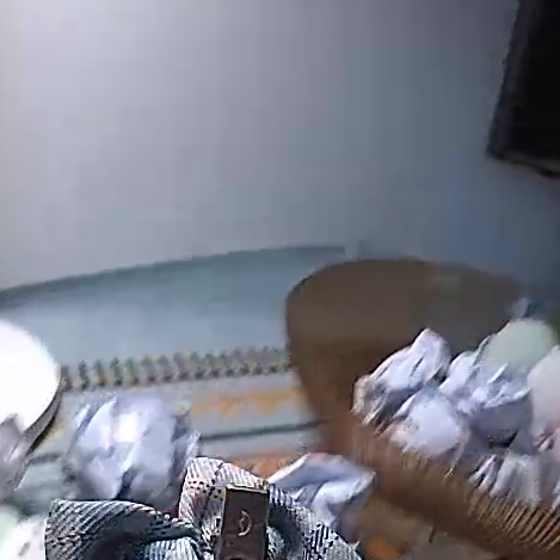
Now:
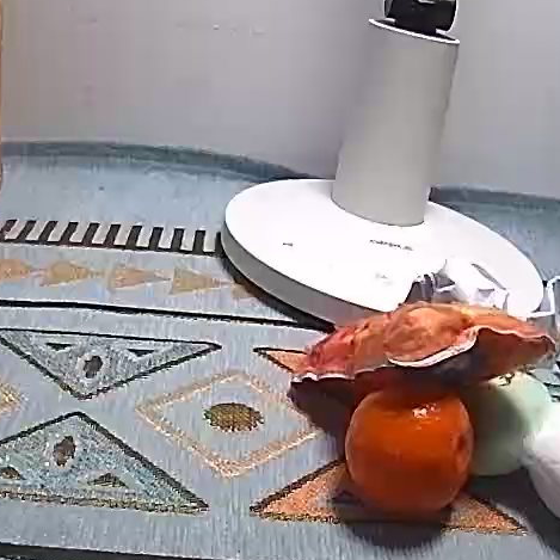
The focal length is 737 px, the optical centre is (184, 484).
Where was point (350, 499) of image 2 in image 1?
out of view
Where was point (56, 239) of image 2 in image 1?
out of view
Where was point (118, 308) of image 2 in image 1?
out of view
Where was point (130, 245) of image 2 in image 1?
out of view
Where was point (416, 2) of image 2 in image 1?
out of view
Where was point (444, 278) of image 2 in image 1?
out of view
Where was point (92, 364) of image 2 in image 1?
out of view
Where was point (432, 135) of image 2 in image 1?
out of view
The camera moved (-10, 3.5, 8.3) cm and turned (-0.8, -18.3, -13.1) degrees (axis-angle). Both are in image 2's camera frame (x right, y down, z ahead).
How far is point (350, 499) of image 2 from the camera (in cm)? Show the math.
Same point in image 1: out of view, so can't triangulate
Depth by eye ≈ 21.8 cm
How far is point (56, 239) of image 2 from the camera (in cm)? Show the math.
Same point in image 1: out of view, so can't triangulate
Depth by eye ≈ 33.5 cm
